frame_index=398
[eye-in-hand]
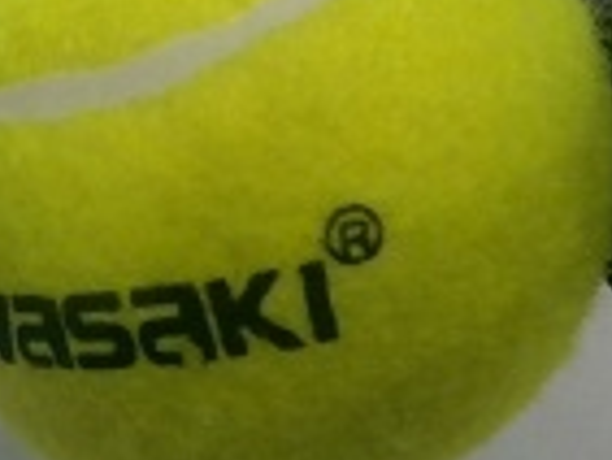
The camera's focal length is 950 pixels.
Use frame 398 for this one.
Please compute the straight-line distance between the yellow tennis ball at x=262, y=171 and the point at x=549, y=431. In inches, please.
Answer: 5.6 inches.
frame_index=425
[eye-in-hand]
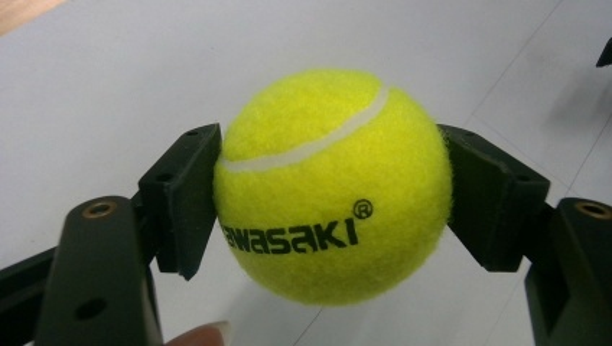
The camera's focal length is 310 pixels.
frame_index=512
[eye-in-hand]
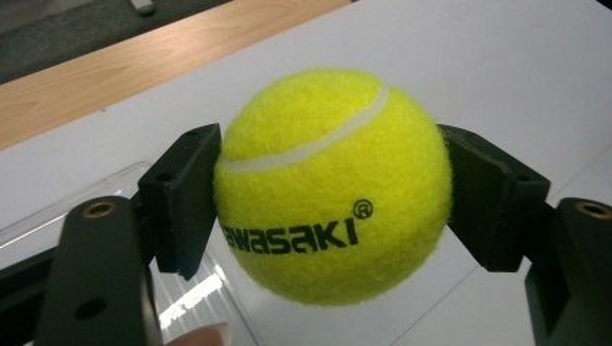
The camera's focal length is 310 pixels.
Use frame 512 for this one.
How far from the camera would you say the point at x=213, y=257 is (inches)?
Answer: 9.1 inches.
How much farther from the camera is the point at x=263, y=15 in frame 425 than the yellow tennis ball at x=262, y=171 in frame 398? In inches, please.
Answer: 7.9 inches.
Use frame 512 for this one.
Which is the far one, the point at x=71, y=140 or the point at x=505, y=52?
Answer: The point at x=505, y=52.
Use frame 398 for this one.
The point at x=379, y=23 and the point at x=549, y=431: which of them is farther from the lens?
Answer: The point at x=549, y=431.
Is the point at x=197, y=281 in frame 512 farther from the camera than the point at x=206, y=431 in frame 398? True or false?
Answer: True.
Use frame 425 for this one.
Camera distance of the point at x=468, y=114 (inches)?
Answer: 10.1 inches.
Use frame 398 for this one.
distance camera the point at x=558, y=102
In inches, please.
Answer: 2.9 inches.
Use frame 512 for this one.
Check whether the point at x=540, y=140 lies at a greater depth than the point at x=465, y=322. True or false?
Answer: True.
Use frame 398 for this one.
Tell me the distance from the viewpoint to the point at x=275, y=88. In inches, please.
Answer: 2.6 inches.
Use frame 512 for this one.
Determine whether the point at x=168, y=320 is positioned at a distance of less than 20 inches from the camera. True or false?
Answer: True.
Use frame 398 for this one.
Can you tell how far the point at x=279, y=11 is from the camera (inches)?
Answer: 2.6 inches.
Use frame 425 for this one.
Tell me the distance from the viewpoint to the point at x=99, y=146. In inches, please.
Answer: 8.2 inches.
